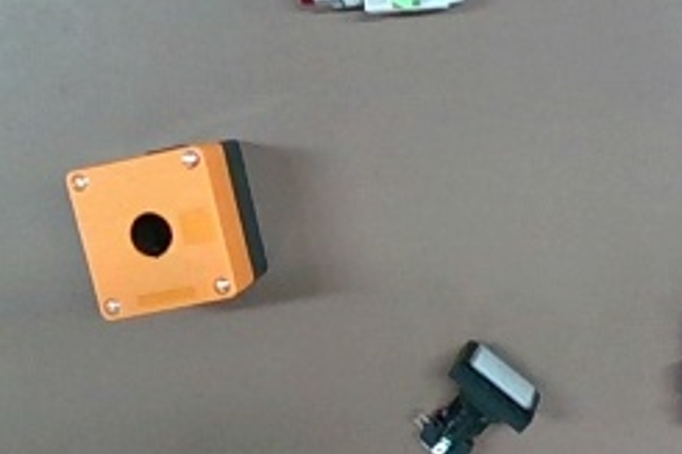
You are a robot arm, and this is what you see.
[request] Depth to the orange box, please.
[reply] Approximately 52.7 cm.
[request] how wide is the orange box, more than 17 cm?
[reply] No.
